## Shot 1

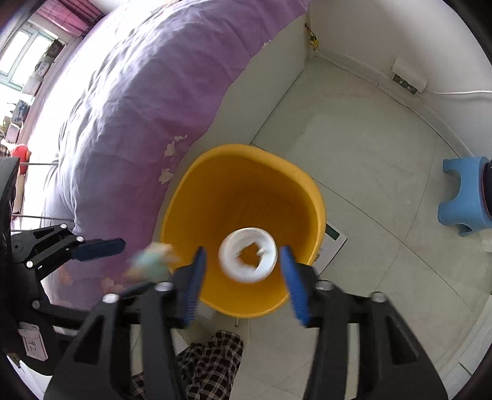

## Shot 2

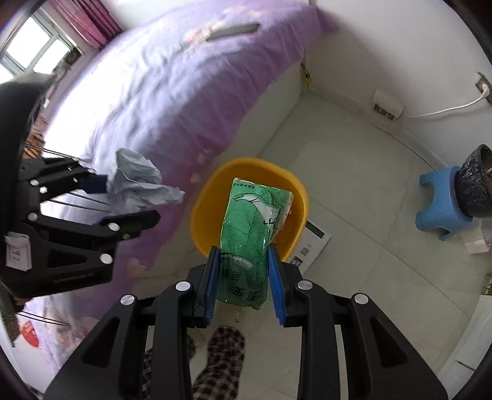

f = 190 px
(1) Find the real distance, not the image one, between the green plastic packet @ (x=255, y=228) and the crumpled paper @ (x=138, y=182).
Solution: 9.4 centimeters
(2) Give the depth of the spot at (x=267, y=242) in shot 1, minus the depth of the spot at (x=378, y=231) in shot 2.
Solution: -49.8 centimeters
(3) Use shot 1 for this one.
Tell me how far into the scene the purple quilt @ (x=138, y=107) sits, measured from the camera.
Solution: 19.5 centimeters
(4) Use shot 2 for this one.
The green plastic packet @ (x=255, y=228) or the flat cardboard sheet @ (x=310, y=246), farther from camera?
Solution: The flat cardboard sheet
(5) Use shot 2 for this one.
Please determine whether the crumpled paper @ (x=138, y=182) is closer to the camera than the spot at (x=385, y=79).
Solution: Yes
